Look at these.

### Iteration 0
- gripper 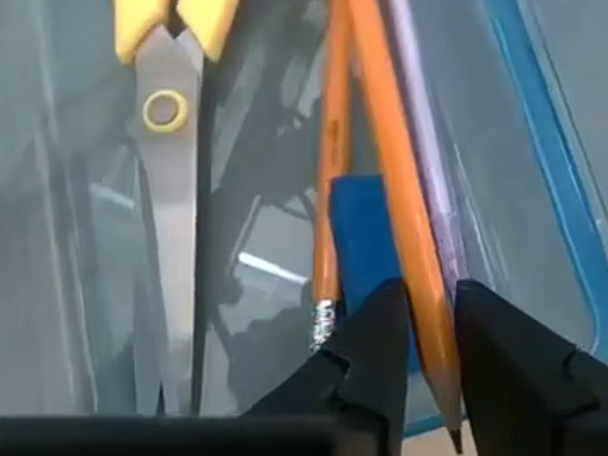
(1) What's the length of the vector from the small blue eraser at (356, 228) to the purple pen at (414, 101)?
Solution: approx 3.2 cm

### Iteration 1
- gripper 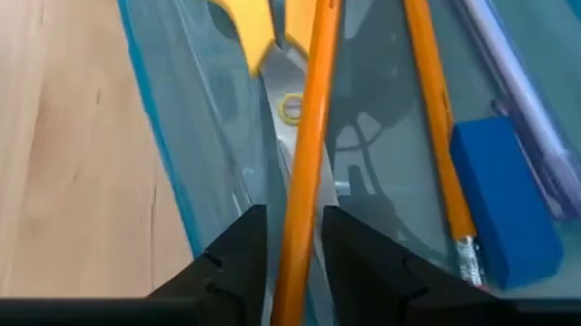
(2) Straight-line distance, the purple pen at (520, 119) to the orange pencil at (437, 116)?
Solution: They're about 2.4 cm apart.
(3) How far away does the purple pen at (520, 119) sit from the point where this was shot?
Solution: Roughly 11.9 cm from the viewpoint.
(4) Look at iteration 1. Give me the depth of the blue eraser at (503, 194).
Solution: Depth: 11.1 cm.

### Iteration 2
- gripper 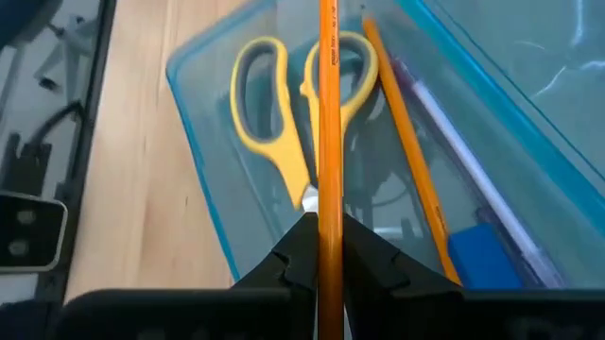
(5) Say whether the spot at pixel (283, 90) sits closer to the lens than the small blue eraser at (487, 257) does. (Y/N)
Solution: N.
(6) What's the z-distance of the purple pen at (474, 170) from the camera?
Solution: I'd say 13.8 cm.
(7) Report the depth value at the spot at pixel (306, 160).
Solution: 15.9 cm or so.
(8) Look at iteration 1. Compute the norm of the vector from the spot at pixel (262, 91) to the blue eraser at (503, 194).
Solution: Around 8.1 cm, point to point.
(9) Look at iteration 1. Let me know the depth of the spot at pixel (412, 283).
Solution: The camera is 6.4 cm from the spot at pixel (412, 283).
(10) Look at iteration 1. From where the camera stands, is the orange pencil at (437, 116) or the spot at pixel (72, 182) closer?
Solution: Should be the orange pencil at (437, 116).
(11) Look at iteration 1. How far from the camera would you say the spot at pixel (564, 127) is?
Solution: The camera is 12.1 cm from the spot at pixel (564, 127).
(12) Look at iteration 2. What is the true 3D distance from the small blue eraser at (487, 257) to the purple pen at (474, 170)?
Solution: It comes to 3.9 cm.
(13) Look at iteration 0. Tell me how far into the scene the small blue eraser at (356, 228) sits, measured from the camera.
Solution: Estimated at 12.4 cm.
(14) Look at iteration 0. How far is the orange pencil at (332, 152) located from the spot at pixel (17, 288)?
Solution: 8.3 cm
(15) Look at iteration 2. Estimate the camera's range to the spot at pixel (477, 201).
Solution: Looks like 13.8 cm.
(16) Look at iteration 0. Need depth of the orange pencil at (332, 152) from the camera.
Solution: The depth is 14.1 cm.
